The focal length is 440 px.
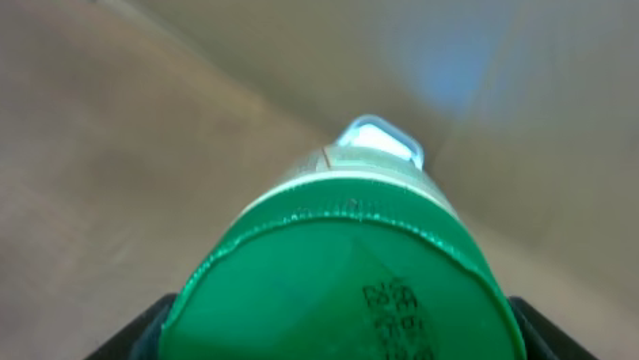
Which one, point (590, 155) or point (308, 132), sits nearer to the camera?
point (590, 155)

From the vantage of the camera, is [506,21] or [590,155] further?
[590,155]

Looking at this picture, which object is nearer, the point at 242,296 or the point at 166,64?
the point at 242,296

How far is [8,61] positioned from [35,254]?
12.01 inches

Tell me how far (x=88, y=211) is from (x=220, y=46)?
0.265 metres

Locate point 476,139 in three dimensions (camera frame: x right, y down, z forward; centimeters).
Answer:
(15.8, -4.1, 42.8)

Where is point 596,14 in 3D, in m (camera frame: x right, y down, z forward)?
(0.195, -0.116, 0.287)

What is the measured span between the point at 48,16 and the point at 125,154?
302 millimetres

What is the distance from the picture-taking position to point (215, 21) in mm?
570

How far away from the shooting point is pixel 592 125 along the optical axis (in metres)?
0.344

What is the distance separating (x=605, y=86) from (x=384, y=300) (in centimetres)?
33.6

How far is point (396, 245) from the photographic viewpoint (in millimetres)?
69

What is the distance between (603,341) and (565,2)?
0.356 metres

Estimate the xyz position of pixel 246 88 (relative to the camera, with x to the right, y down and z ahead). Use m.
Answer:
(-0.100, -0.127, 0.618)

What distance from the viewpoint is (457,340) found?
7.1cm

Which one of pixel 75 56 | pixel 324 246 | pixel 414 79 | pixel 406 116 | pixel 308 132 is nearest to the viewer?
pixel 324 246

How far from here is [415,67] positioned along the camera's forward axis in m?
0.417

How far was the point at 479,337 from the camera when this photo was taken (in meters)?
0.071

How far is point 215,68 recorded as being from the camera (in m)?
0.636

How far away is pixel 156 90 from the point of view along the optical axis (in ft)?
1.979

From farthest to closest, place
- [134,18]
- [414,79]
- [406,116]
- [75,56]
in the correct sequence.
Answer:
[134,18] → [75,56] → [406,116] → [414,79]

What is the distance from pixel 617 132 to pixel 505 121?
9.2 cm

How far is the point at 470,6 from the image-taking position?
1.121 ft
